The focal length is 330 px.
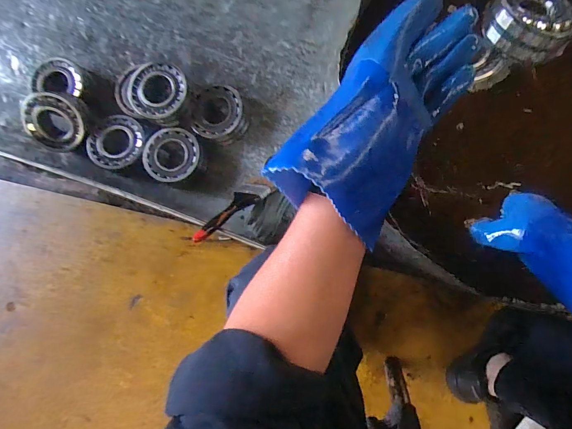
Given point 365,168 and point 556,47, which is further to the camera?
point 556,47

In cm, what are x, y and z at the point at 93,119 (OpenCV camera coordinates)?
(-38.2, -19.2, 71.5)

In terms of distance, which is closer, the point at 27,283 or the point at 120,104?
the point at 120,104

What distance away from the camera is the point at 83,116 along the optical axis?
71.0 cm

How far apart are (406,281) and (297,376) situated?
0.572 metres

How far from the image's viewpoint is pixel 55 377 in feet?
2.924

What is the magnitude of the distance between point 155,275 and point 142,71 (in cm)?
44.7

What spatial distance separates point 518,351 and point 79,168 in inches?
36.28

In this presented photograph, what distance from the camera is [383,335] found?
2.412ft

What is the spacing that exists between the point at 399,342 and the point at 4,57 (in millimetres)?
1087

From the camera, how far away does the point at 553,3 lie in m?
0.419

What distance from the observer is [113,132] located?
707 mm

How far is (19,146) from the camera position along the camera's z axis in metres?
0.768

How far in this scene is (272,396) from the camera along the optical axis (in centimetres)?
22.6

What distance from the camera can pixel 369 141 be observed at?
9.37 inches

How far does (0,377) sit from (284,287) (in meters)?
0.971

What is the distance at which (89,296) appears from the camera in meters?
0.837

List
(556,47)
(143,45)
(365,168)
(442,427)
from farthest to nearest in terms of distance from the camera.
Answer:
(143,45) > (442,427) > (556,47) > (365,168)

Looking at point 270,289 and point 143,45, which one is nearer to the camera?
point 270,289

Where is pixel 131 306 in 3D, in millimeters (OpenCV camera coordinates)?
(-356, 215, 821)

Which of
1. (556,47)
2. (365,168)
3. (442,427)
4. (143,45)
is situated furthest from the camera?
(143,45)

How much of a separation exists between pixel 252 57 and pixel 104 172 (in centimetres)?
38.5

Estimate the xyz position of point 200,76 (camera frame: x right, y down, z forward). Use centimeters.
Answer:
(-17.8, -29.5, 73.0)
